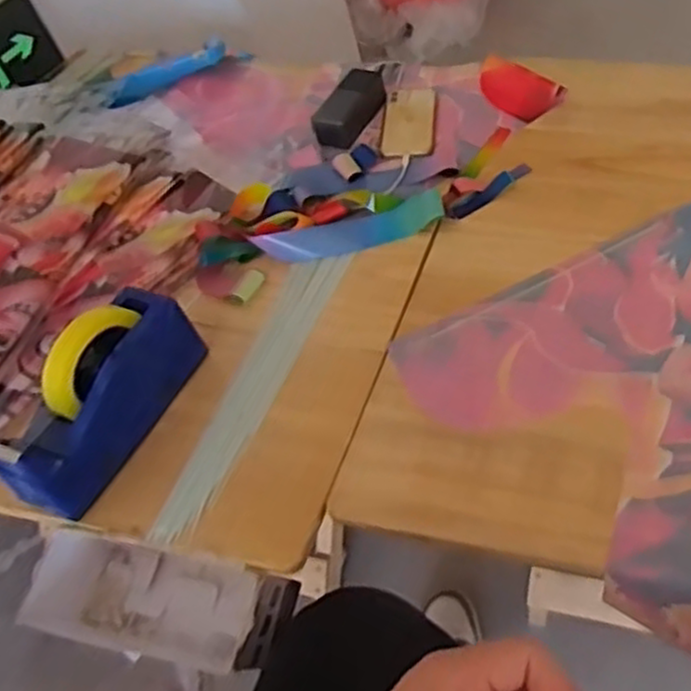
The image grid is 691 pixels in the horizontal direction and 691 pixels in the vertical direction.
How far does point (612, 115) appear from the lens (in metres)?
0.93

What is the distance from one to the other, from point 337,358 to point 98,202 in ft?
1.28

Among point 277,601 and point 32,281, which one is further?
point 32,281

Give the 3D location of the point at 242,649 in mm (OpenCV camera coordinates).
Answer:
(-73, 247, 718)

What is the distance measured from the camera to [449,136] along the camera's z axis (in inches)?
39.03

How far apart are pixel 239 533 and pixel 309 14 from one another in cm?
139.8

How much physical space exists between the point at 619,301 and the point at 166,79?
2.713 ft

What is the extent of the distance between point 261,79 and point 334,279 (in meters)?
0.46

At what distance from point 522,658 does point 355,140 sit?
2.596 ft

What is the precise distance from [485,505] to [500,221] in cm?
37.3

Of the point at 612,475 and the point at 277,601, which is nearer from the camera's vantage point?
the point at 612,475

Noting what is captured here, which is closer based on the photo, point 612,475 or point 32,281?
point 612,475

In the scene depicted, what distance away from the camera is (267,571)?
0.71 metres

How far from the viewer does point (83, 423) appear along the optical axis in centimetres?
76.4

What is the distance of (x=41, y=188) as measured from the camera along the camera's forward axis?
3.202 feet

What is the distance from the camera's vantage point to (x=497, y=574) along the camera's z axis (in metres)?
1.13

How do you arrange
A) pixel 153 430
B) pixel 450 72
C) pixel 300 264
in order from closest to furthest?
pixel 153 430
pixel 300 264
pixel 450 72

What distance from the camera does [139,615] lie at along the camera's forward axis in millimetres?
843

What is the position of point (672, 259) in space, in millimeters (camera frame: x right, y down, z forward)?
(374, -97, 781)

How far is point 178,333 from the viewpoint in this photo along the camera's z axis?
811 millimetres

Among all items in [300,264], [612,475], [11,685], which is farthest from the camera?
[11,685]

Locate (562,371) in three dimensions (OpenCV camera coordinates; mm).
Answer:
(227, 24, 747)

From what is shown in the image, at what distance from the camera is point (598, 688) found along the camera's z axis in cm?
105.5
